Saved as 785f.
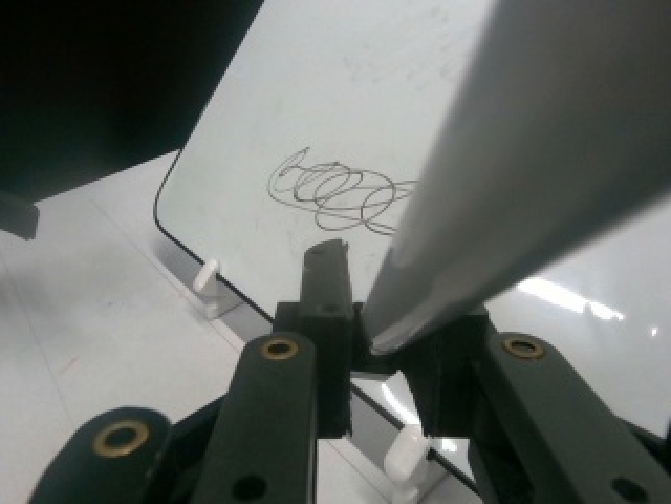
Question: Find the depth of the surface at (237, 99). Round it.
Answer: Around 34 centimeters.

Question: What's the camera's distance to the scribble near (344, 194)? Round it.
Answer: Around 24 centimeters.

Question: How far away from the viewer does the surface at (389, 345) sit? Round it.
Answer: Around 9 centimeters.

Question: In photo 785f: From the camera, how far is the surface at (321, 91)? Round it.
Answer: Around 28 centimeters.

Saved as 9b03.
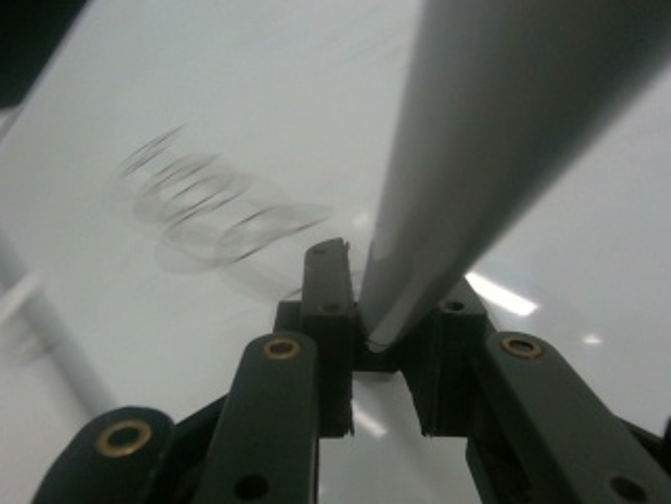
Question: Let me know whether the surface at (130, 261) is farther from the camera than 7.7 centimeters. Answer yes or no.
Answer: Yes.

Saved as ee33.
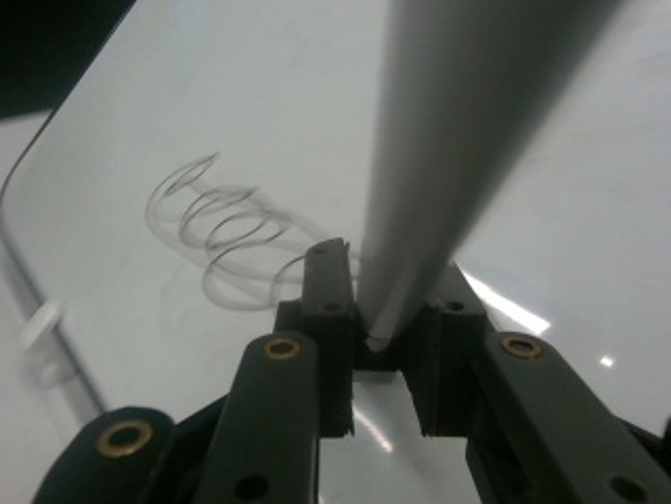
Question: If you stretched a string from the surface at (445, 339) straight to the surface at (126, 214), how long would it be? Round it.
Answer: Around 16 centimeters.

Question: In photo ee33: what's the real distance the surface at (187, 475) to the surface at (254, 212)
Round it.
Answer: Around 11 centimeters.

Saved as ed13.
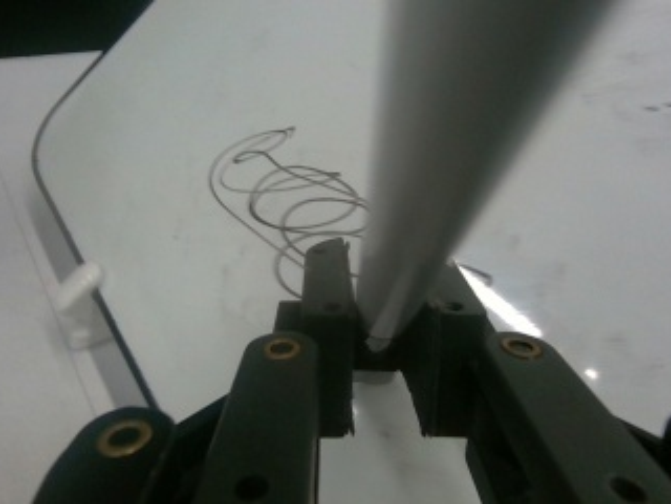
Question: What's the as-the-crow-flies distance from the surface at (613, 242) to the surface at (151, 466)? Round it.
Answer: Around 11 centimeters.

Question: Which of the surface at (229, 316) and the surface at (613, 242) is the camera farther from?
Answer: The surface at (229, 316).

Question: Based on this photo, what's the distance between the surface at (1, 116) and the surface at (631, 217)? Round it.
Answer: Around 37 centimeters.

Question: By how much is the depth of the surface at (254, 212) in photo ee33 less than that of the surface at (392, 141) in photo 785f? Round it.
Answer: 8 centimeters.

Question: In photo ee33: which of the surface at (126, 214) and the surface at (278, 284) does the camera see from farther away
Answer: The surface at (126, 214).

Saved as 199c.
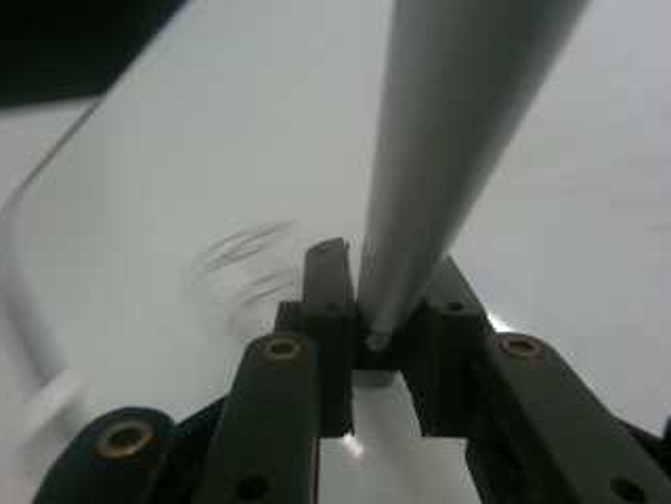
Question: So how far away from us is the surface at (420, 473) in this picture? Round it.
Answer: Around 10 centimeters.

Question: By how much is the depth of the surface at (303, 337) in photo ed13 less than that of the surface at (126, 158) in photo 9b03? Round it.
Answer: 12 centimeters.

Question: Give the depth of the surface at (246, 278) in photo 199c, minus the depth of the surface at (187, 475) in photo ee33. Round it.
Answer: 8 centimeters.

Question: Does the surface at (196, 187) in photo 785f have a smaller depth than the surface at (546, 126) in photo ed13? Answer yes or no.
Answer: No.

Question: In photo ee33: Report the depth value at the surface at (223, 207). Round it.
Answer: Around 17 centimeters.

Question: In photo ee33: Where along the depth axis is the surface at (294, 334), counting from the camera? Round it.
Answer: Around 7 centimeters.

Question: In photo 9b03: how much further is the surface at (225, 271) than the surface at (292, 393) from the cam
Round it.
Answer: Around 9 centimeters.

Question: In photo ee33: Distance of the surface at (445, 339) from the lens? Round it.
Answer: Around 8 centimeters.

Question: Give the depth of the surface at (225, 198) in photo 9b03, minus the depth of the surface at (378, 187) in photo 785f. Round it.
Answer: -7 centimeters.

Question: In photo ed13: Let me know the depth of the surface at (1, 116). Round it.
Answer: Around 31 centimeters.

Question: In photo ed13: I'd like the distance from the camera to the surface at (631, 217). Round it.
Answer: Around 11 centimeters.

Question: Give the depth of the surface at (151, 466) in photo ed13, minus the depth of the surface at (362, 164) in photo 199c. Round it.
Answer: -9 centimeters.

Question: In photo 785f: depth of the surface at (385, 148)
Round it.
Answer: Around 24 centimeters.

